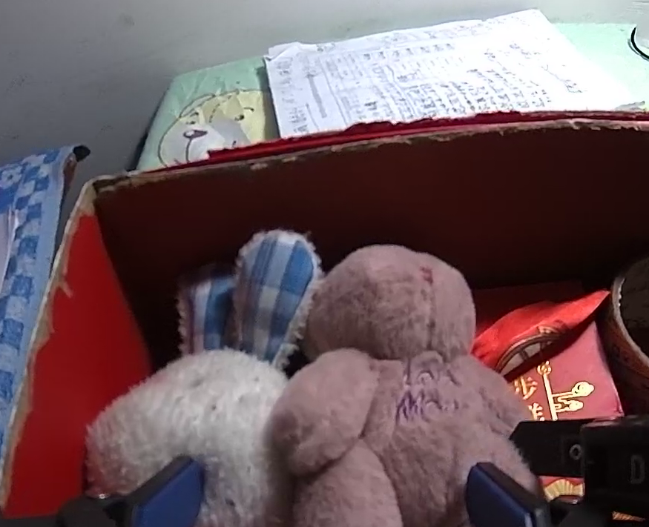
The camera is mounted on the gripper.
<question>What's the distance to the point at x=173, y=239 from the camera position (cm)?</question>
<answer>approx. 21.3cm</answer>
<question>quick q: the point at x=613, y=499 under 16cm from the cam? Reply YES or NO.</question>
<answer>YES</answer>
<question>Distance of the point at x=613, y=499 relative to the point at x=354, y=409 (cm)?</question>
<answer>approx. 7.7cm</answer>
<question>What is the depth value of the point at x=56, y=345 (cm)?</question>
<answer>approx. 15.9cm</answer>
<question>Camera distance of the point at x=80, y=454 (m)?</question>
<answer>approx. 0.158m</answer>
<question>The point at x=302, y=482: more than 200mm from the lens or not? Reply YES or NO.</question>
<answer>NO</answer>
